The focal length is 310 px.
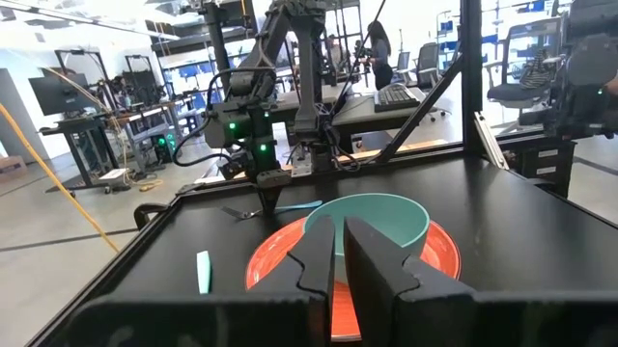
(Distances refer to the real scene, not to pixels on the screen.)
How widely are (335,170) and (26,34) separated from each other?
16.467ft

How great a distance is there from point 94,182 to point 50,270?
1682mm

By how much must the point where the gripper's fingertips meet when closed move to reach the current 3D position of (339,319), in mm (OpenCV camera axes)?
(18, 127, 207)

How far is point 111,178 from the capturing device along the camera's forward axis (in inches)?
137.04

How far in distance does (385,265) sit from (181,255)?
1.720ft

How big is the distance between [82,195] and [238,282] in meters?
4.120

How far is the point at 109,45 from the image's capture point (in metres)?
4.397

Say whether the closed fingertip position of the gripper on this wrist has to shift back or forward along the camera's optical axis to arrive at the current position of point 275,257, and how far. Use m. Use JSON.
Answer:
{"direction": "forward", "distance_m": 0.337}

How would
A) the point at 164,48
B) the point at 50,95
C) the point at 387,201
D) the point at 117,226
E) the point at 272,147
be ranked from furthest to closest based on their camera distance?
the point at 164,48 → the point at 50,95 → the point at 117,226 → the point at 272,147 → the point at 387,201

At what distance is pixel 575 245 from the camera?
0.380 m

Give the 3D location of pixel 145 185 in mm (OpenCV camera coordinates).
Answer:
(-1887, 105, 3535)

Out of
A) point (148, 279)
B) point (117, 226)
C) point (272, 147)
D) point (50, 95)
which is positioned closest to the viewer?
point (148, 279)

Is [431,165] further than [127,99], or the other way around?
[127,99]

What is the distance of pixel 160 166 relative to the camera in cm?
428.0

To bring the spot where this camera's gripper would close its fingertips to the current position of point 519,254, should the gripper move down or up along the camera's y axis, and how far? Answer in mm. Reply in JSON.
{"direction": "down", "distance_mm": 78}

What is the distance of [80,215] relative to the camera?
9.972 ft

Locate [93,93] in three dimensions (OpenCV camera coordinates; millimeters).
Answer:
(-2583, -977, 3664)

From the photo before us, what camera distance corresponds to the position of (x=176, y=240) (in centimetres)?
57.9

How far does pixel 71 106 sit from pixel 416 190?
4.153m

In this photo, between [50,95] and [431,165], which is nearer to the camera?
[431,165]

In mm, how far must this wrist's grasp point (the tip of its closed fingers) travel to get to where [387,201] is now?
320

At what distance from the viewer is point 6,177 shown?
458.4 cm

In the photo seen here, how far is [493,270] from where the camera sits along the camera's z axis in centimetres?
36.6

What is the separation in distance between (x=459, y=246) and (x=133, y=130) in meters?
4.376

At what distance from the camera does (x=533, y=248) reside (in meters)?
0.390

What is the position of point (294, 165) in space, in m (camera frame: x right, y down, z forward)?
(-0.043, -0.029, 0.821)

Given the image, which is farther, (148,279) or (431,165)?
(431,165)
